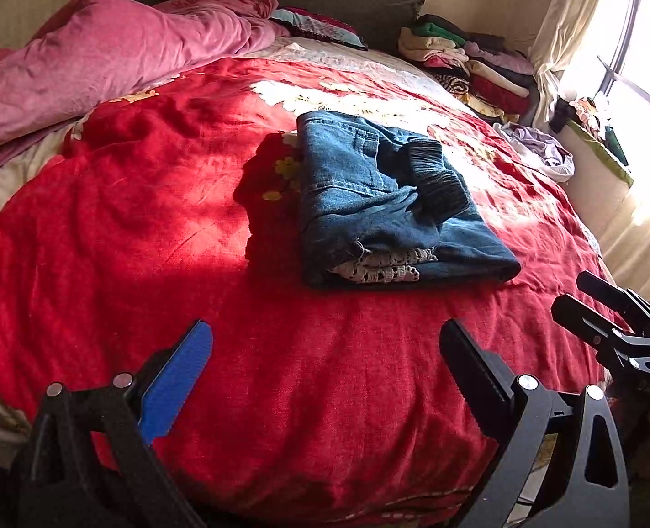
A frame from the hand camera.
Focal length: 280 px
- the point at x=360, y=151-to-point at x=162, y=78 depth gap: 14.5 cm
- closer one (the point at x=475, y=247, the point at x=362, y=439): The point at x=362, y=439
- the point at x=165, y=283 z distance from camera: 15.0 cm
- the point at x=399, y=471 ↔ the point at x=362, y=439 distance: 3.4 cm
